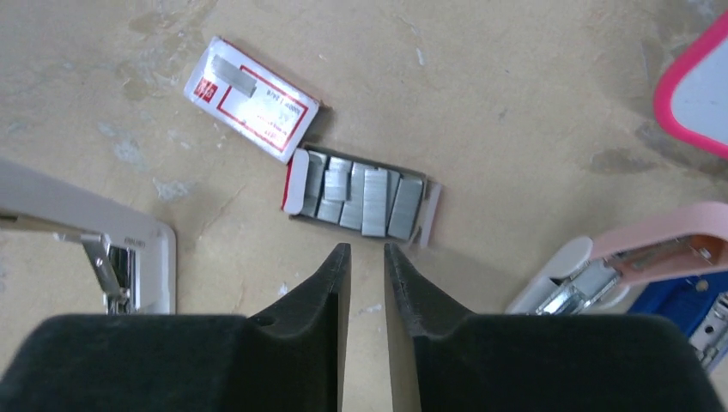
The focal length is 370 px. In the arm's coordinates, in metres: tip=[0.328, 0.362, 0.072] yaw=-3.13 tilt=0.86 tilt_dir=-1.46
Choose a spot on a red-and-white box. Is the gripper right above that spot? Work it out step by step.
Red-and-white box: pixel (233, 87)
Spot straight below the gripper: (378, 237)
Error right in the image ≈ -0.075 m
Error up in the image ≈ 0.079 m
Image right, in the arm's axes = (cos(yaw), sin(yaw)) = (cos(-3.13), sin(-3.13)) = (-1.000, -0.012)
Image up, in the arm's axes = (-sin(yaw), cos(yaw)) = (0.012, -1.000)
Move = error right × image right + error up × image up = -0.075 × (-1.000, -0.012) + 0.079 × (0.012, -1.000) = (0.076, -0.078) m
Target = tip + move = (0.328, 0.362) + (0.076, -0.078) = (0.404, 0.284) m
Length of the move = √(0.076² + (-0.078)²) = 0.109 m
Lined up (within 0.02 m)? 0.109 ≥ 0.02, so no
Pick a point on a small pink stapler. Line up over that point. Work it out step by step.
Small pink stapler: pixel (670, 246)
Spot straight below the gripper: (378, 237)
Error right in the image ≈ 0.119 m
Error up in the image ≈ 0.002 m
Image right, in the arm's axes = (cos(yaw), sin(yaw)) = (cos(-3.13), sin(-3.13)) = (-1.000, -0.012)
Image up, in the arm's axes = (-sin(yaw), cos(yaw)) = (0.012, -1.000)
Move = error right × image right + error up × image up = 0.119 × (-1.000, -0.012) + 0.002 × (0.012, -1.000) = (-0.119, -0.003) m
Target = tip + move = (0.328, 0.362) + (-0.119, -0.003) = (0.209, 0.359) m
Length of the move = √((-0.119)² + (-0.003)²) = 0.119 m
Lined up before the move (within 0.02 m)? 0.119 ≥ 0.02, so no
